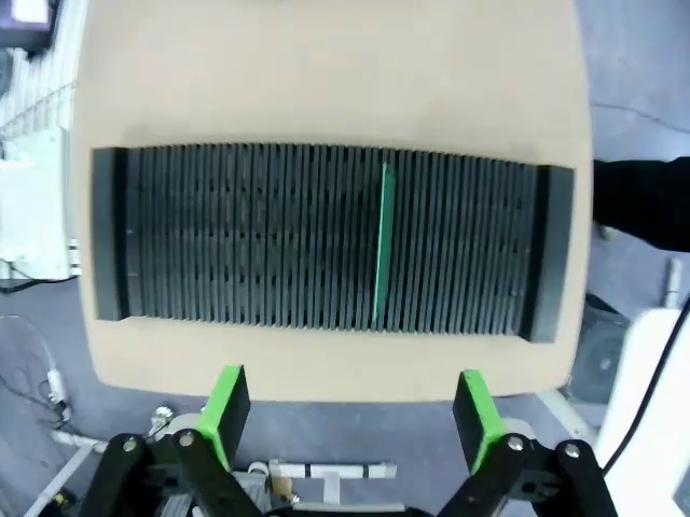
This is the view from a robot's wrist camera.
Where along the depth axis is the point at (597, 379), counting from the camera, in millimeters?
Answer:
roughly 927 millimeters
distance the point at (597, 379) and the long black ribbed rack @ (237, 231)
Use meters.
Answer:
roughly 1.077 meters
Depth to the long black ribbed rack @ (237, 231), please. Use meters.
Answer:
roughly 0.358 meters
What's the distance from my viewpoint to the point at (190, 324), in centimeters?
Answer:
roughly 39.5 centimeters
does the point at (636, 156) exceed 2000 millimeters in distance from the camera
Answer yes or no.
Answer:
no
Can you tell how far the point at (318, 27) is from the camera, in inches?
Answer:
roughly 13.5 inches
